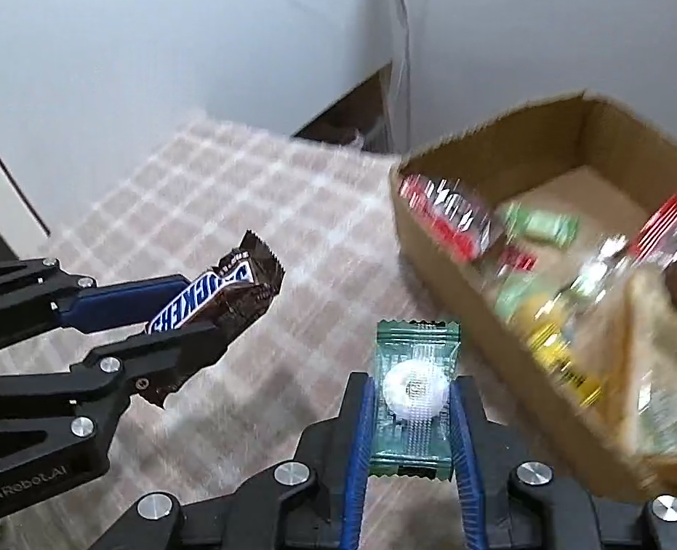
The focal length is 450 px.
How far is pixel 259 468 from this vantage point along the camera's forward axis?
0.684 feet

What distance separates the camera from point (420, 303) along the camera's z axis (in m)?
0.252

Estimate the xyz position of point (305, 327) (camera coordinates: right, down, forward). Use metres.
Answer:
(-0.020, 0.030, 0.258)

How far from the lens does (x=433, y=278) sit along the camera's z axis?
23.4 centimetres

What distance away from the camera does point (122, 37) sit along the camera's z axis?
37.4cm

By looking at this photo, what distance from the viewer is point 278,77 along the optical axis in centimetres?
57.0

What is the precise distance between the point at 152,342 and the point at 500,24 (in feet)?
2.160

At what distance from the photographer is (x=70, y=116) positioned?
368 mm

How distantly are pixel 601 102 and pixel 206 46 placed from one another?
0.421 metres

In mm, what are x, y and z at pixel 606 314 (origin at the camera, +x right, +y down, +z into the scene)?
(145, 22, 214)

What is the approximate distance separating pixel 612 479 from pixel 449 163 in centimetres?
18.8

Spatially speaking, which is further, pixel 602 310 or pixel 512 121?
pixel 512 121

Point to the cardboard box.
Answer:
(439, 265)

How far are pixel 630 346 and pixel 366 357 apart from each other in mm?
135

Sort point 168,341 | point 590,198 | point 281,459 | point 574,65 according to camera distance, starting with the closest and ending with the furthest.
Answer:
point 168,341 < point 281,459 < point 590,198 < point 574,65

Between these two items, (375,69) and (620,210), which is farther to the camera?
(375,69)

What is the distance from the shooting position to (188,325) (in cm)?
16.0

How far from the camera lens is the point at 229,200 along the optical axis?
1.148ft

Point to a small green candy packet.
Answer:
[411,397]
